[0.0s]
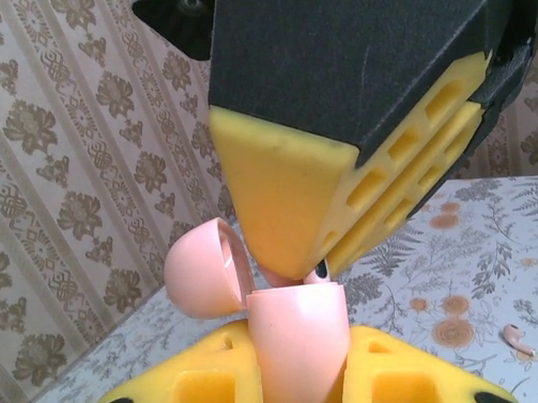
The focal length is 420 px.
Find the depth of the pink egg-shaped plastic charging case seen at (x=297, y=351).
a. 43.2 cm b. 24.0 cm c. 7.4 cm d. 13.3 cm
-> c
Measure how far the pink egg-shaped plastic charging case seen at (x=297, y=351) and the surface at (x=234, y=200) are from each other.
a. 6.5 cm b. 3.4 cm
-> b
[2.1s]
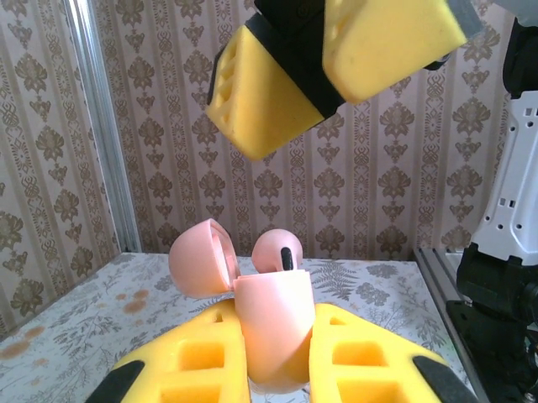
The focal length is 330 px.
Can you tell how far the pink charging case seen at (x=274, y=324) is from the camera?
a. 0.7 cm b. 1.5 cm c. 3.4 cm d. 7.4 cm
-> d
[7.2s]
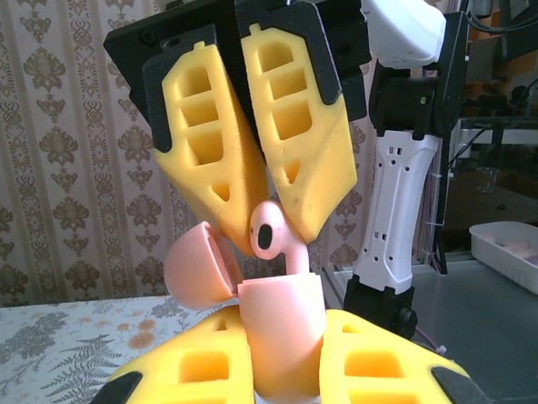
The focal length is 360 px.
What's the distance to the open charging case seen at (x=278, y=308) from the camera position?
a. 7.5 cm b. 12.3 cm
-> a
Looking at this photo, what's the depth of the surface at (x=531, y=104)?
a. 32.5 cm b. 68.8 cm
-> b
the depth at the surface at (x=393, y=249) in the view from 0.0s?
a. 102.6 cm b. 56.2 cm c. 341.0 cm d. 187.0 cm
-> b
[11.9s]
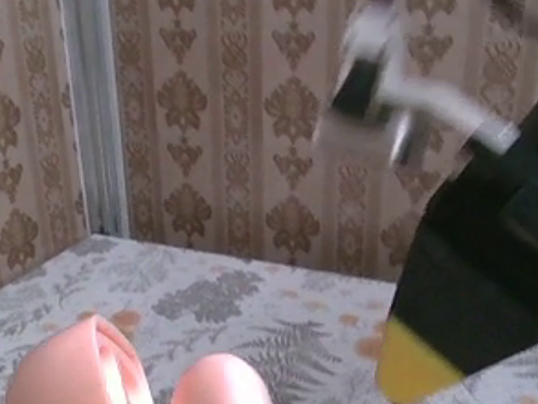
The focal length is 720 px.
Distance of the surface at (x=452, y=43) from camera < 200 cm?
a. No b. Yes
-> b
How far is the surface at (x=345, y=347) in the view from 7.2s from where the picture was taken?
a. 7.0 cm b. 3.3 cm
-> a
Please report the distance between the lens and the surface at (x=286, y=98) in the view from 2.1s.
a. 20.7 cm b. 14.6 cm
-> b
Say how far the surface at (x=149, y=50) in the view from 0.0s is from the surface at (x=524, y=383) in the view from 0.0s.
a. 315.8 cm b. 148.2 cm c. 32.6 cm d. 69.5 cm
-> d
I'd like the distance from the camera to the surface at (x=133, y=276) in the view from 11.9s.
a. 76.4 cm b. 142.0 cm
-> a
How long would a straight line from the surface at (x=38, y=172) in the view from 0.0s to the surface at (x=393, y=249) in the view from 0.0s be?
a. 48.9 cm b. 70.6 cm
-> a
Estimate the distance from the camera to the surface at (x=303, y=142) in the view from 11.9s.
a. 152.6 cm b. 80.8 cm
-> b
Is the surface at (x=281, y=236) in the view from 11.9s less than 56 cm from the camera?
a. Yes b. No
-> b
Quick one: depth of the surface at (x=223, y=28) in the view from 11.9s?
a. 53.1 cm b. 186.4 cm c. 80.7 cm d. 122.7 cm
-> c
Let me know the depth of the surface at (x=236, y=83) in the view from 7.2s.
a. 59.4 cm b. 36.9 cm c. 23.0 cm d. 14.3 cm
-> d
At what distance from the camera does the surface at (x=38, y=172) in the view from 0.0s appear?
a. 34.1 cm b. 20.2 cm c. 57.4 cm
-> c
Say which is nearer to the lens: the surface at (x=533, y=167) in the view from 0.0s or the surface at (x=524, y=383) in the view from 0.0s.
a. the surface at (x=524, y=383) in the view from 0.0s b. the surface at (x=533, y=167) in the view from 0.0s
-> a
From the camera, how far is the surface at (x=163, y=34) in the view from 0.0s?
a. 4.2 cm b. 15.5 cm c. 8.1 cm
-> b
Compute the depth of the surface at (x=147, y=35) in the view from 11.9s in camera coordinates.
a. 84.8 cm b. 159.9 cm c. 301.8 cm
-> a
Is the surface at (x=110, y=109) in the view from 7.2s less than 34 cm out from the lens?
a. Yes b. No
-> b
